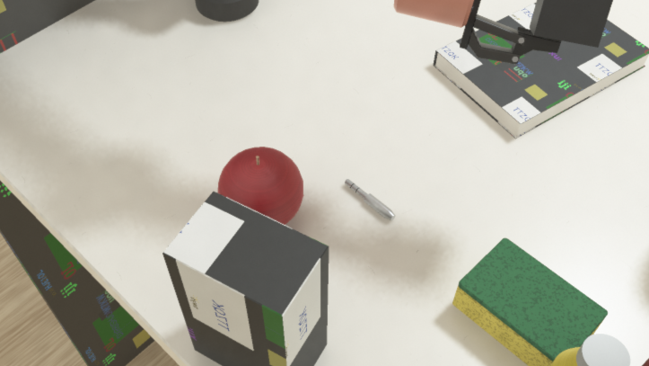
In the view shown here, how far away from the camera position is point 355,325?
61.3 cm

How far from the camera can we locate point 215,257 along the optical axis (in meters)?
0.47

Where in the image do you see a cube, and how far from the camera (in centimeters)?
(573,7), 51.8 centimeters

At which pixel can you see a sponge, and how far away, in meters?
[527,306], 0.583 meters

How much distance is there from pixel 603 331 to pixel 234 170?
14.00 inches

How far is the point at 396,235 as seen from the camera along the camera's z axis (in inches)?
26.45

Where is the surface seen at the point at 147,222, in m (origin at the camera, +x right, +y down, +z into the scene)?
(-0.176, 0.039, 0.678)

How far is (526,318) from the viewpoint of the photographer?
0.57 m

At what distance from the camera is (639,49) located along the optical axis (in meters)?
0.80

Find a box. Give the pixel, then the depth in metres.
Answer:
[251,294], 0.451 metres

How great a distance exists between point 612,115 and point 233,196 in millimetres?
434

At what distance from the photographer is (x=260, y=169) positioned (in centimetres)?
62.4

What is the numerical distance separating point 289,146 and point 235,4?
0.22 metres

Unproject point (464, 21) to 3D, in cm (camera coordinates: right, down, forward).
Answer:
(10.8, -12.5, 53.9)

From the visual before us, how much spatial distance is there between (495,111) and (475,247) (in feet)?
0.58

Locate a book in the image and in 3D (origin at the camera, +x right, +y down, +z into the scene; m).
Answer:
[539,74], at (0.239, -0.121, 0.776)

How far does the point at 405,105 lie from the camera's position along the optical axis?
30.67 inches

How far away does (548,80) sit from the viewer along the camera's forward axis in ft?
2.53
